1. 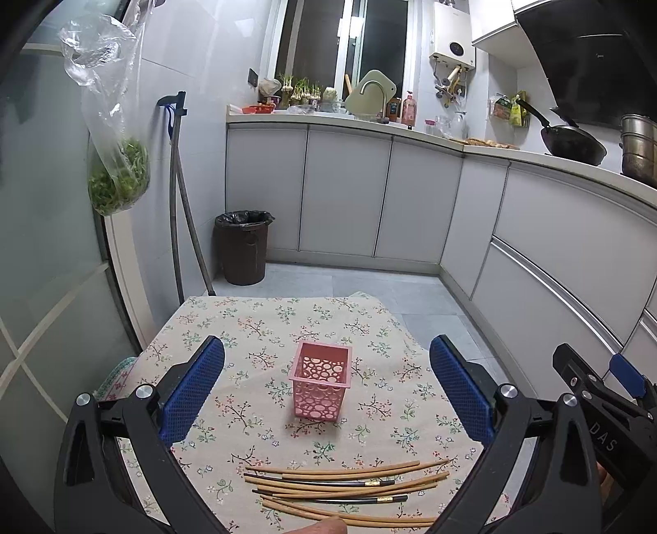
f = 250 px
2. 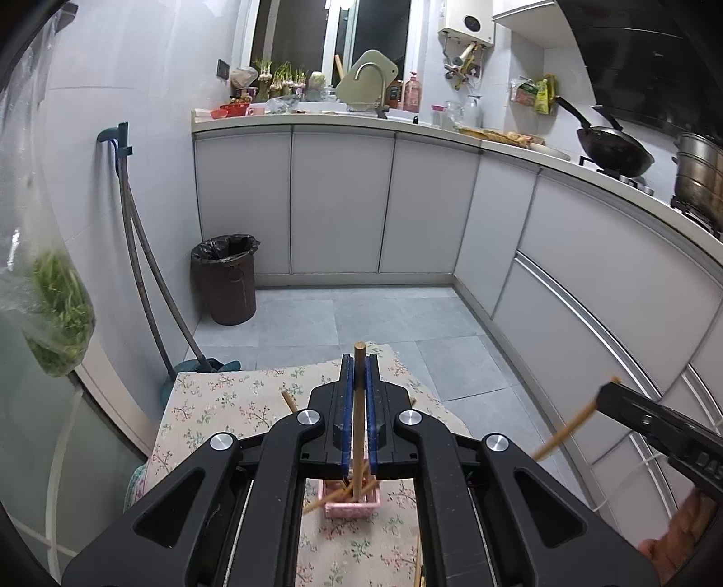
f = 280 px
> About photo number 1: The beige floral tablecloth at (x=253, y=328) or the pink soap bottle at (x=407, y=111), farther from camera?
pink soap bottle
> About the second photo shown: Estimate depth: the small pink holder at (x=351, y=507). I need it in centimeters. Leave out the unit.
26.5
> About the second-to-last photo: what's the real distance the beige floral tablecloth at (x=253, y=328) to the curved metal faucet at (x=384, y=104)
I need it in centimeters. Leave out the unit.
153.5
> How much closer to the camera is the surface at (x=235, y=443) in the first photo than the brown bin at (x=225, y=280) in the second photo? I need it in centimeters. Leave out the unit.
63.9
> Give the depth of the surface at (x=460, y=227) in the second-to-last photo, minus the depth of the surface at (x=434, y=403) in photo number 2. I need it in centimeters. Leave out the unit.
62.2
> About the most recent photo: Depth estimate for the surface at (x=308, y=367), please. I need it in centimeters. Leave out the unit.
55.6
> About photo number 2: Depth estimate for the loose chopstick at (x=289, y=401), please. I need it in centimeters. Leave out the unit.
30.8
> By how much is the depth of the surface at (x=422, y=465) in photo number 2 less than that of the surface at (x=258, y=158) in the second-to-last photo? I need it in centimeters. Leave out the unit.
105.0
